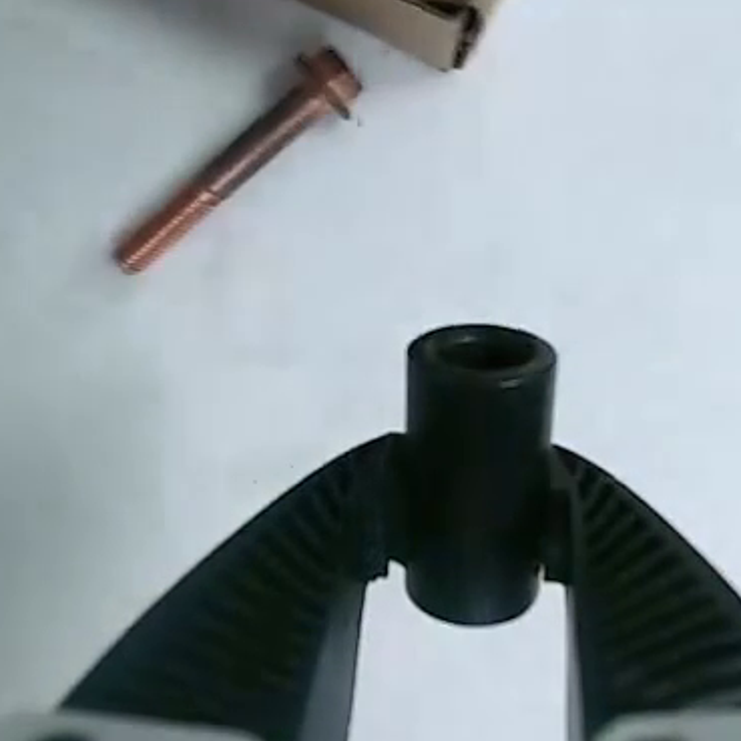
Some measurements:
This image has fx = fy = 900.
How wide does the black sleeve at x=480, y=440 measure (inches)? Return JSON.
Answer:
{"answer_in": 0.9}
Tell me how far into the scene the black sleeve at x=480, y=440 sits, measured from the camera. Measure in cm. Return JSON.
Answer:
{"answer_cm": 11.8}
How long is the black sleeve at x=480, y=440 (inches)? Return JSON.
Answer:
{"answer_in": 1.7}
